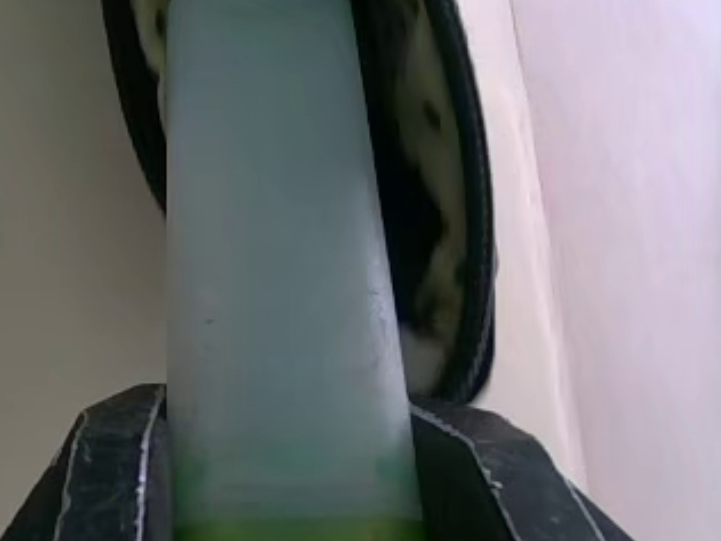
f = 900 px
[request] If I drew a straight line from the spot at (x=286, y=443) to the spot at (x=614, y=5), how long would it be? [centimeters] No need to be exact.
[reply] 25
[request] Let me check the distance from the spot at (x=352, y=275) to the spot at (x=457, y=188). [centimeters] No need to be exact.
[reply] 4
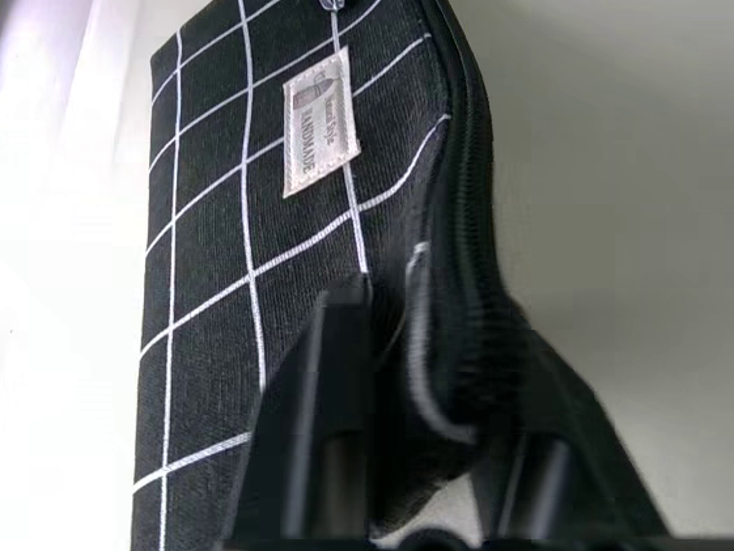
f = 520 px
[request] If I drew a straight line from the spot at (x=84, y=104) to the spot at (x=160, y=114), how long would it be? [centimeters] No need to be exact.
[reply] 9
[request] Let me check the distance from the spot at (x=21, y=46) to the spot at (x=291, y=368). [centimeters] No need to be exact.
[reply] 37
